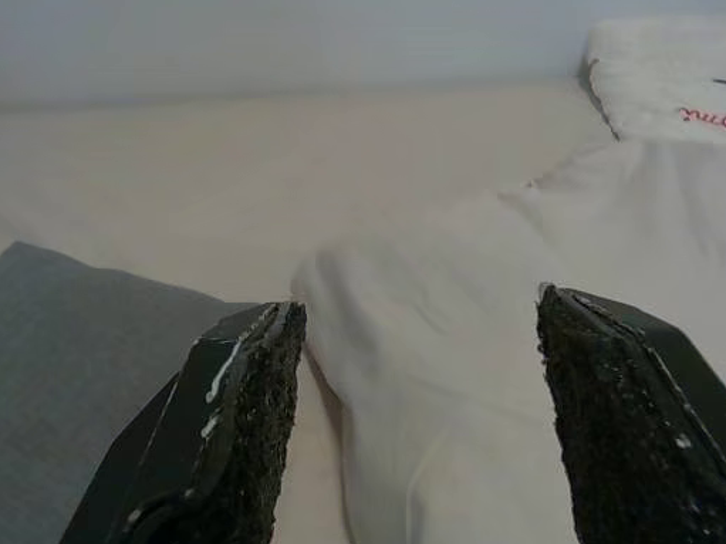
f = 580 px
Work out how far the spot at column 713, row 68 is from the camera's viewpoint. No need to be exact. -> Roughly 77 centimetres.
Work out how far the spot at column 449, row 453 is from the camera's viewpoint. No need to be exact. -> Roughly 27 centimetres.
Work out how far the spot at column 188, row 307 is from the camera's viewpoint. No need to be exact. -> Roughly 41 centimetres.
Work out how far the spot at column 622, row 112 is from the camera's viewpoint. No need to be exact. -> Roughly 74 centimetres.
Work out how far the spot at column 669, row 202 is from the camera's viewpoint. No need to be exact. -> Roughly 37 centimetres.
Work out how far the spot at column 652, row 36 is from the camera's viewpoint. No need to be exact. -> Roughly 82 centimetres.
